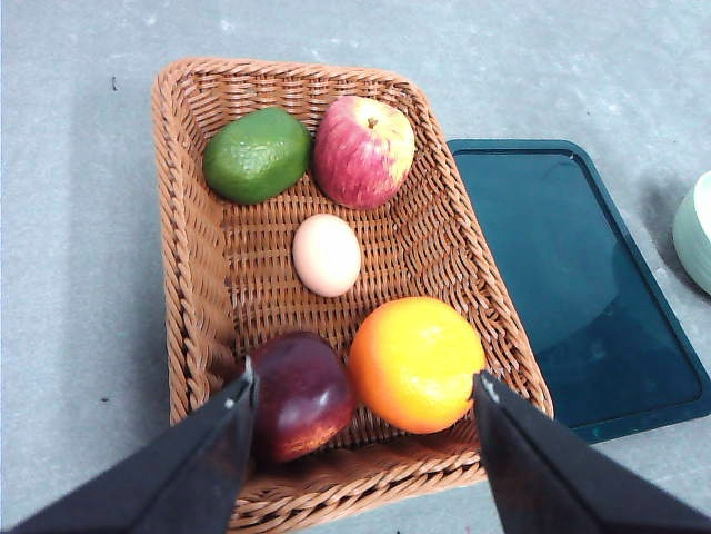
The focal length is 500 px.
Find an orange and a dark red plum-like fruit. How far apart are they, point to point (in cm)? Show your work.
Orange: pixel (417, 364), depth ≈ 26.9 cm
Dark red plum-like fruit: pixel (298, 395), depth ≈ 24.5 cm
Offset across the image ≈ 6.1 cm
Depth offset = 26.9 − 24.5 = 2.4 cm
Total distance = √(offset across the image² + depth offset²) = √(6.1² + 2.4²) = 6.6 cm
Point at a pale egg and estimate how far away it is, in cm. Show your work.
Position in the image: (327, 254)
Edges: (327, 214), (327, 297)
Span in the image = 297 − 214 = 83 px
Real span ≈ 5.6 cm
Distance from the camera = focal length × real span / span in the image = 500 × 5.6 / 83 = 33.7 cm
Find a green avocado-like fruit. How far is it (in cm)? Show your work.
Position in the image: (257, 154)
Edges: (206, 182), (308, 131)
Span in the image = √((308 − 206)² + (182 − 131)²) = 114 px
Real span ≈ 7.7 cm
Distance from the camera = focal length × real span / span in the image = 500 × 7.7 / 114 = 33.8 cm
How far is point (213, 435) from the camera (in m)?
0.095
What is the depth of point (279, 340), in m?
0.264
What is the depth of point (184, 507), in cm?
8.5
